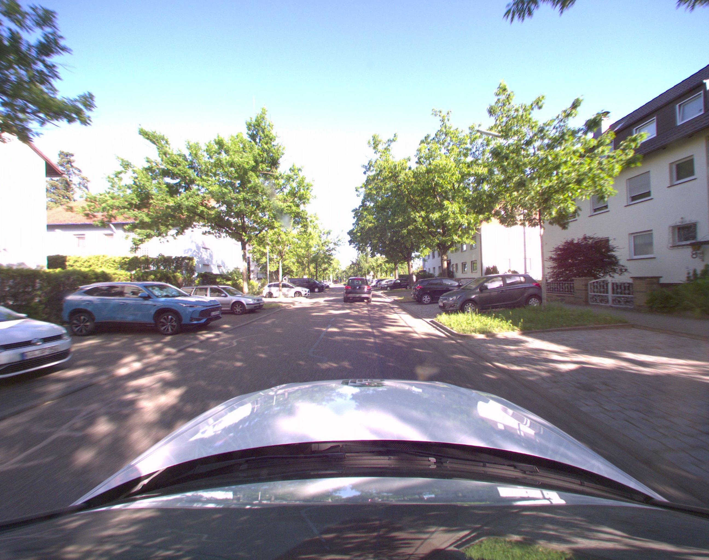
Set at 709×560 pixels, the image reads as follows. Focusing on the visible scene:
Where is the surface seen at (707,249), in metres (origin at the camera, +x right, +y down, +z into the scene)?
(13.88, -1.13, 10.57)

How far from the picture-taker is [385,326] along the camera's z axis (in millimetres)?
8491

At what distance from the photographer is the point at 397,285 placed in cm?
3348

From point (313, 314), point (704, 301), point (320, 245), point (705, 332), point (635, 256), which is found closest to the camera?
point (705, 332)

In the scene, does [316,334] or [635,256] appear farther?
[635,256]

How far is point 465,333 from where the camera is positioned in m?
6.86

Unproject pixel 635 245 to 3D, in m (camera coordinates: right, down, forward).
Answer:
(14.06, -1.63, 13.51)

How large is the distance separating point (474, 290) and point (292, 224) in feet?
55.4

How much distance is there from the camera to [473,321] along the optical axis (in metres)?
7.86

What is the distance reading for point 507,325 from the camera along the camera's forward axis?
23.1ft

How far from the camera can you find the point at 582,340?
569cm

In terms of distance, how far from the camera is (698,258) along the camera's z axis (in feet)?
35.7

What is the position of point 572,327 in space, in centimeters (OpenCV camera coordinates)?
(542, 124, 674)

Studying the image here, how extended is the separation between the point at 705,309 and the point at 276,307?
16.0 meters

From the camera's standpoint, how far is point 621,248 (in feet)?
46.2

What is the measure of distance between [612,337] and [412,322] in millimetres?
5116

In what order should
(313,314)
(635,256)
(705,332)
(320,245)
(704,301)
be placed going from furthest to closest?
(320,245), (635,256), (313,314), (704,301), (705,332)

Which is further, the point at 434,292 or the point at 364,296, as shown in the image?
the point at 364,296

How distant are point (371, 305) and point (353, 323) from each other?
6.37 metres

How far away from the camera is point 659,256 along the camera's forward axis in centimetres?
1230

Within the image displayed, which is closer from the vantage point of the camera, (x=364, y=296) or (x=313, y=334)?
(x=313, y=334)

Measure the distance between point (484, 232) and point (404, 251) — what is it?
894 centimetres

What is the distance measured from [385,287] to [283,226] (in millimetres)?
15684
